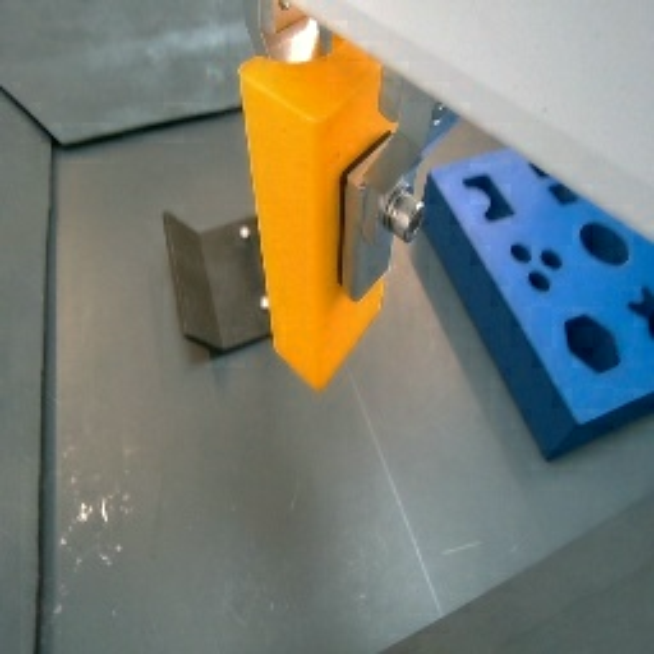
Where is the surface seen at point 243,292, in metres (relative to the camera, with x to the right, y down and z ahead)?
(-0.073, -0.025, 0.384)

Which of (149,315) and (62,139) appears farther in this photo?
(62,139)

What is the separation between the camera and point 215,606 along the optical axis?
0.267 metres

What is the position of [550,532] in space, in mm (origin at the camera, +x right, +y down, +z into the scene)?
(172, 115, 294)

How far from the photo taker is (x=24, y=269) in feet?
1.209

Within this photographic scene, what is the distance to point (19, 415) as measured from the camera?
304 millimetres

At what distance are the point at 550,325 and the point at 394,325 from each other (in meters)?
0.129

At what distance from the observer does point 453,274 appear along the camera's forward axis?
40.0 cm

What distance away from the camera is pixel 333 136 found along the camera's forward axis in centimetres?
11.5

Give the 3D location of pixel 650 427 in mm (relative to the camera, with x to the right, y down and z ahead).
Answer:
(281, 64, 335)

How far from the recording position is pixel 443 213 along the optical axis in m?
0.396

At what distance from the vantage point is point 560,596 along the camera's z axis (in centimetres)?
24.9

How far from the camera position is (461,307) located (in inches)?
15.40

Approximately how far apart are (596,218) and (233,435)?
37.1 cm

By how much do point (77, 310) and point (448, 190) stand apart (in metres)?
0.370

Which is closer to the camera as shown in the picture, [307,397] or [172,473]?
[172,473]

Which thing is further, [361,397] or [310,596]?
[361,397]

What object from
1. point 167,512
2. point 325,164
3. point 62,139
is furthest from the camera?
point 62,139

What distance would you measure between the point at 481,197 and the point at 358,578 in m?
0.286

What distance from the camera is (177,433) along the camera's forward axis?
32.4cm

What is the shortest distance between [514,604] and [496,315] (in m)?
0.171

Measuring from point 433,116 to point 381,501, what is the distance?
246mm

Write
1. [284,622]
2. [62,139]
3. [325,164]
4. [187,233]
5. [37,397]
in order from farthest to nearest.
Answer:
[62,139], [187,233], [37,397], [284,622], [325,164]
